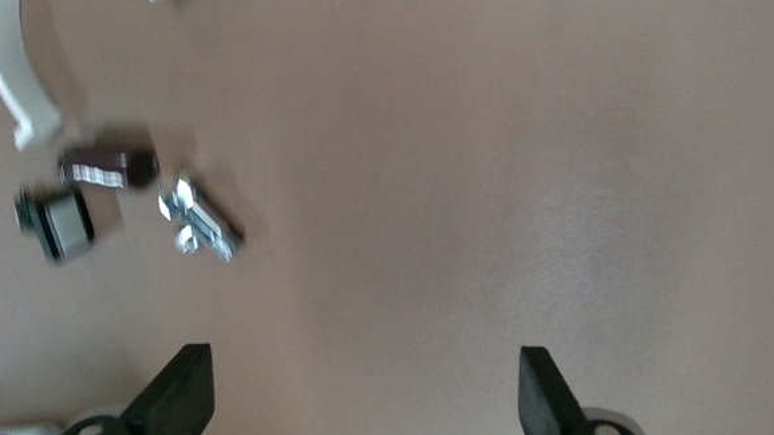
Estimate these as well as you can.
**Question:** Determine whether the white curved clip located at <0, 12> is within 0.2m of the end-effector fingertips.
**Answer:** Nope.

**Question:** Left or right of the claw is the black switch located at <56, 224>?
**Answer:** Left.

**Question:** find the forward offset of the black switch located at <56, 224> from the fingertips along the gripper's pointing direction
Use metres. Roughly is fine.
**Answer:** Approximately 0.22m.

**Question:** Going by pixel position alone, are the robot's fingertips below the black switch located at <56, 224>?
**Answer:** Yep.

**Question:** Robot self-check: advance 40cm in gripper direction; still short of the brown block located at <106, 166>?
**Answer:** Nope.

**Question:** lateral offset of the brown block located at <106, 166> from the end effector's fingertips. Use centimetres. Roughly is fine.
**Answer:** 18cm to the left.

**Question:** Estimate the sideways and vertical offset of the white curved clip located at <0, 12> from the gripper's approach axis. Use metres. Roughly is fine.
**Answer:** 0.25m to the left, then 0.16m up.

